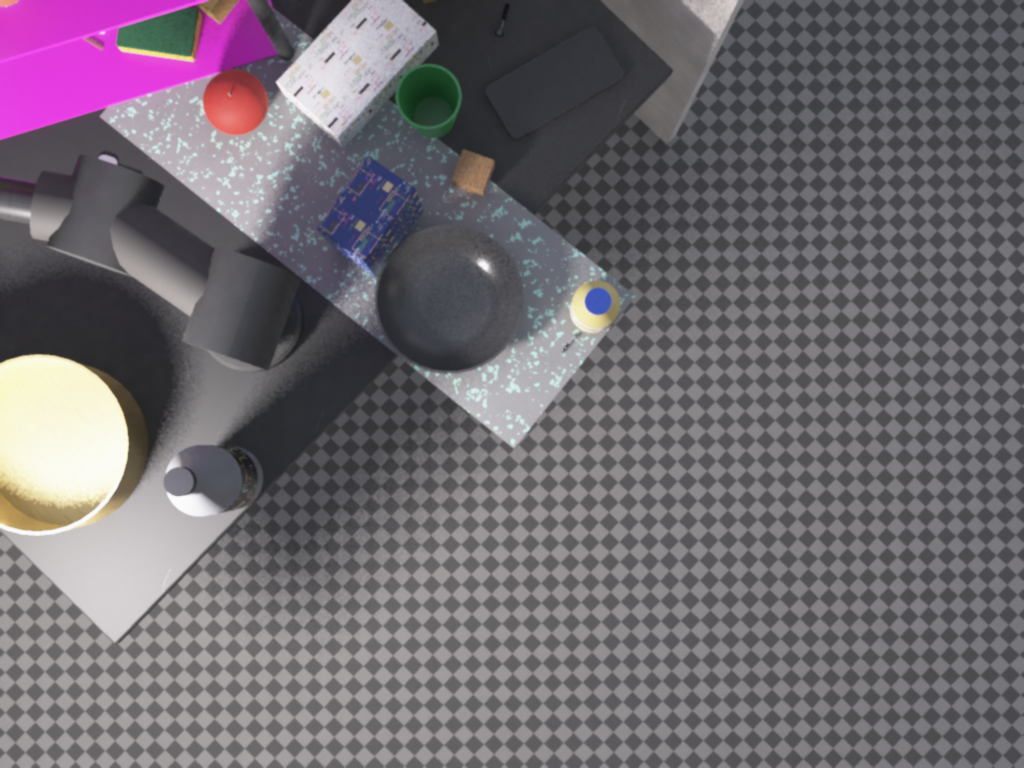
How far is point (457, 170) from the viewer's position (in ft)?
6.19

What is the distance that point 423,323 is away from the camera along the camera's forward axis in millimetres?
1912

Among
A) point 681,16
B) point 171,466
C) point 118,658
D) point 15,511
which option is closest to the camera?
point 171,466

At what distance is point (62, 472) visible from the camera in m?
1.91

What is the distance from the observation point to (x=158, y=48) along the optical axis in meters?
1.90

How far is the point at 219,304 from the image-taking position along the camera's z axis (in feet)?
5.26

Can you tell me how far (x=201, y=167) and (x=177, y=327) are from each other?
19.3 cm

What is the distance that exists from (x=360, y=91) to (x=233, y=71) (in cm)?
15.1

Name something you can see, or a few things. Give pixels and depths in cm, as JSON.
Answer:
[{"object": "bottle", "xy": [595, 306], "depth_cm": 180.4}, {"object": "box", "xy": [371, 216], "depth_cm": 175.8}]

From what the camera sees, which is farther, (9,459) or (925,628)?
(925,628)

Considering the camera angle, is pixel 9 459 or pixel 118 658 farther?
pixel 118 658

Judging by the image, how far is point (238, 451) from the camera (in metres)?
1.83

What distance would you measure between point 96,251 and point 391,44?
44.1 centimetres

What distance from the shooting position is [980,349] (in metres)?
2.62

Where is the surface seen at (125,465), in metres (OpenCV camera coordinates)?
(-0.430, 0.091, 1.798)

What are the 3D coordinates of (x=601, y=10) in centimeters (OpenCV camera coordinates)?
(10.7, -44.7, 193.5)

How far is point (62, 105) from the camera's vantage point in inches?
75.65

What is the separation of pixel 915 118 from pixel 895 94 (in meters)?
0.05
